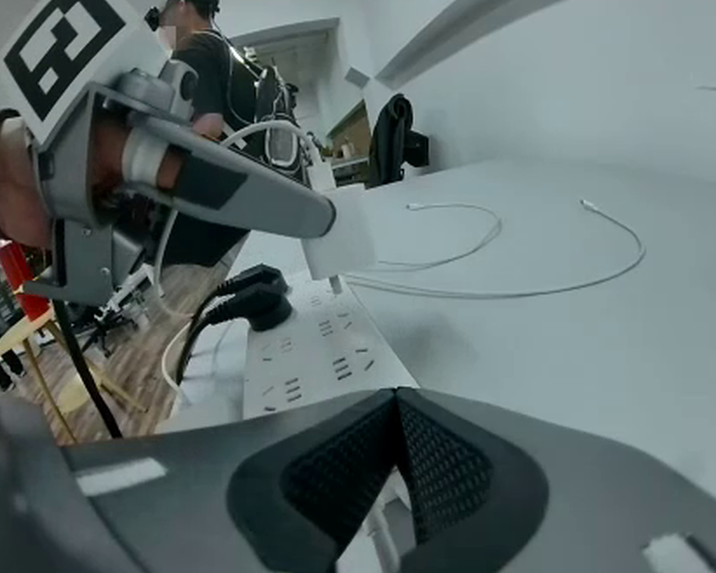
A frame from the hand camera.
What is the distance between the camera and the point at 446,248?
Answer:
0.309 meters or so.
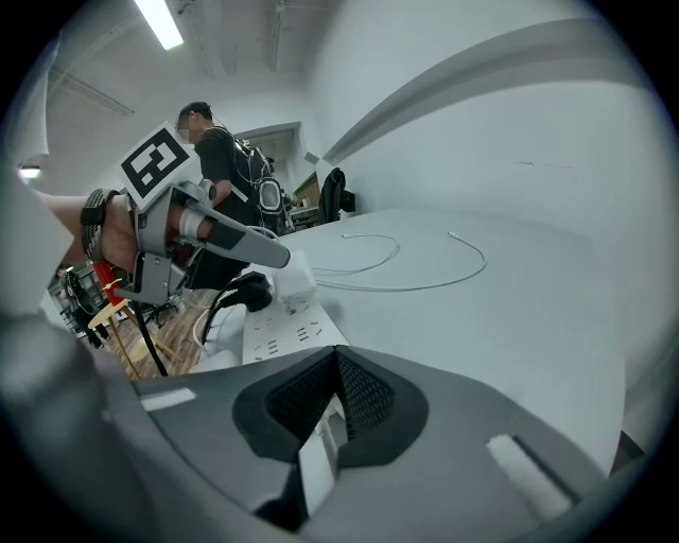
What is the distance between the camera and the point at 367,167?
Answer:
1.541 meters or so.
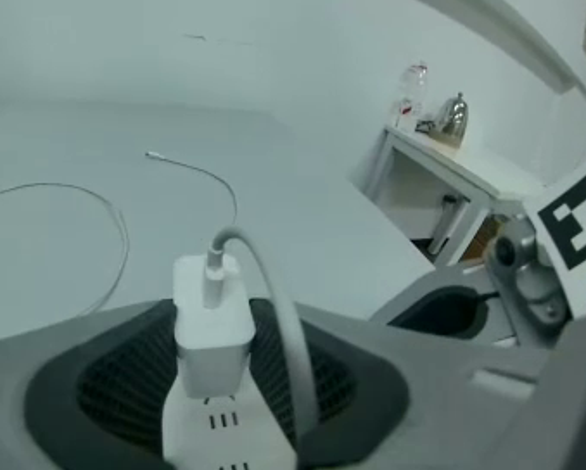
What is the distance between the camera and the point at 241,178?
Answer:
0.434 meters or so.
